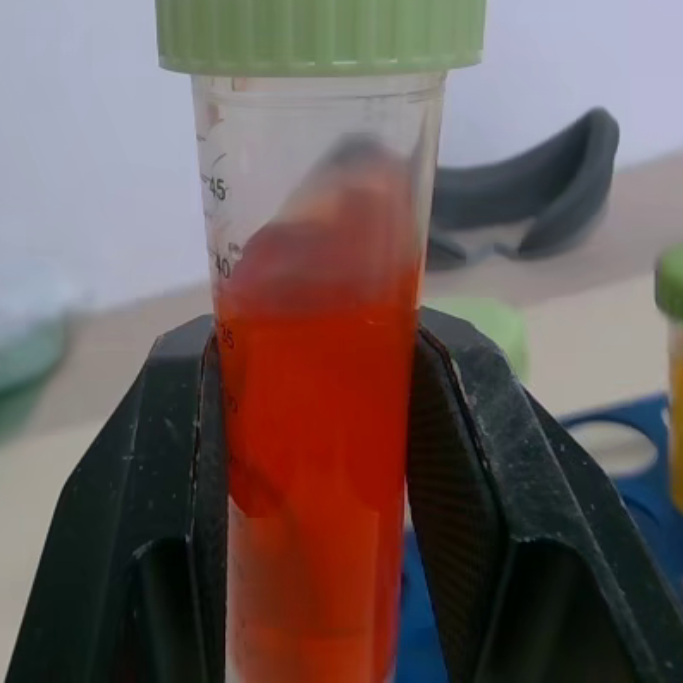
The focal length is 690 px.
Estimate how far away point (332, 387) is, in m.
0.076
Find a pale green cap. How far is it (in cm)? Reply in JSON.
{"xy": [308, 2], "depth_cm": 6.0}
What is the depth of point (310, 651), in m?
0.091
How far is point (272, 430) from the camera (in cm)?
8.1
